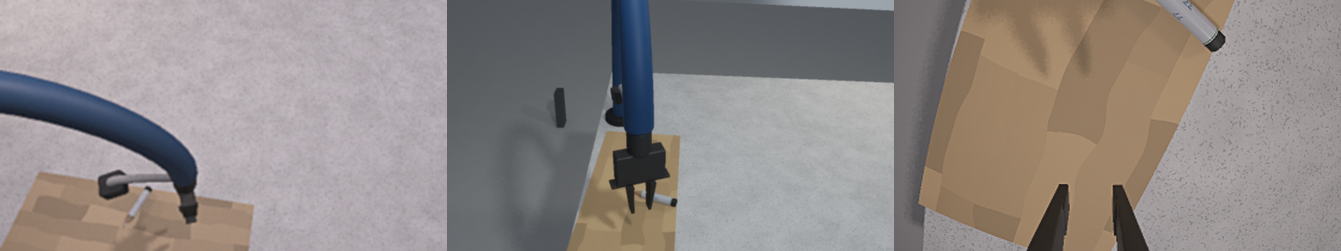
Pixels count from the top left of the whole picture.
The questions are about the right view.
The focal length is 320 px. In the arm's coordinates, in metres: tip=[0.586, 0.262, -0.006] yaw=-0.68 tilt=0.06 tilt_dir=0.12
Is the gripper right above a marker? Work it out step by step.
Marker: at (1177, 6)
Going straight down, the gripper lands at: (1087, 140)
Gap right in the image ≈ 0.067 m
Gap up in the image ≈ 0.112 m
Image right, in the arm's axes = (cos(yaw), sin(yaw)) = (cos(-0.68), sin(-0.68)) = (0.778, -0.629)
Image up, in the arm's axes = (-sin(yaw), cos(yaw)) = (0.629, 0.778)
Move = gap right × image right + gap up × image up = 0.067 × (0.778, -0.629) + 0.112 × (0.629, 0.778) = (0.123, 0.045) m
Target = tip + move = (0.586, 0.262) + (0.123, 0.045) = (0.709, 0.307) m
Distance to move = √(0.123² + 0.045²) = 0.131 m
Lined up (within 0.02 m)? 0.131 ≥ 0.02, so no
